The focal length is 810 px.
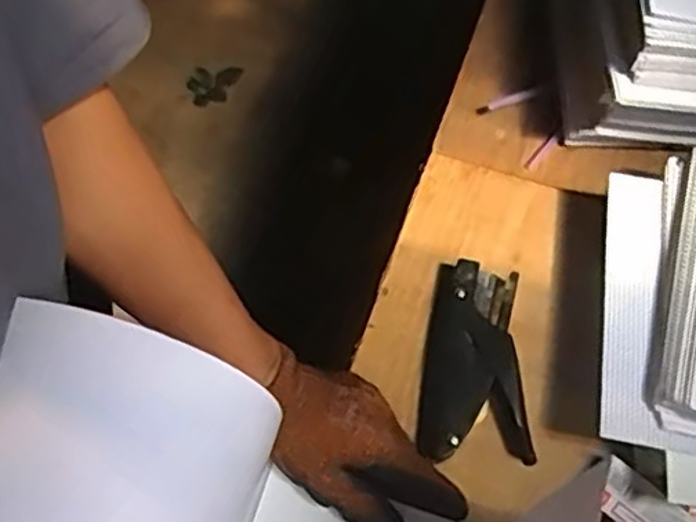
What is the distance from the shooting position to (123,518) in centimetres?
36.4

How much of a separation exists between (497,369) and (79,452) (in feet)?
1.043

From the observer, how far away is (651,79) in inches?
24.23

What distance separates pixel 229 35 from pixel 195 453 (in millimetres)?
1648

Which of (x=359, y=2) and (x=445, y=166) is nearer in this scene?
(x=445, y=166)

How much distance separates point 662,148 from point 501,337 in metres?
0.230

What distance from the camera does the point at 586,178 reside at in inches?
27.22

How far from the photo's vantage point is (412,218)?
2.247 ft

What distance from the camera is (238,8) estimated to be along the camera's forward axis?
1959 mm

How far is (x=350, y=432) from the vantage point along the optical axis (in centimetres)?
49.6

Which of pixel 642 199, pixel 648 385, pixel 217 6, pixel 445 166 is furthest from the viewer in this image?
pixel 217 6

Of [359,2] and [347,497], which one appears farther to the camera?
[359,2]

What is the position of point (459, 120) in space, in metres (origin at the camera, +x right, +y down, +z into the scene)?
(0.100, -0.126, 0.733)

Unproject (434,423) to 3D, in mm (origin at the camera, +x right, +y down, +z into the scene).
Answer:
(61, 114, 572)

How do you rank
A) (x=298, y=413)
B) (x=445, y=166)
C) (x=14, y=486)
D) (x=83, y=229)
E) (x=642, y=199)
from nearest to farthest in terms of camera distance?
1. (x=14, y=486)
2. (x=83, y=229)
3. (x=298, y=413)
4. (x=642, y=199)
5. (x=445, y=166)

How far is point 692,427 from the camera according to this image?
53.0 centimetres

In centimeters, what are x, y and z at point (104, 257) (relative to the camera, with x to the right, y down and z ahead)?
(-13.6, -0.2, 45.0)

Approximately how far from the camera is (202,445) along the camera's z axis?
38.2 centimetres

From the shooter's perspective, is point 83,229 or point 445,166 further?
point 445,166

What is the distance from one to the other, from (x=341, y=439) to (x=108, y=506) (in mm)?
165

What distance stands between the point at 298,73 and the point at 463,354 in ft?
4.585

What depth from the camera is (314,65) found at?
6.236 feet

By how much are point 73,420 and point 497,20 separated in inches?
23.78
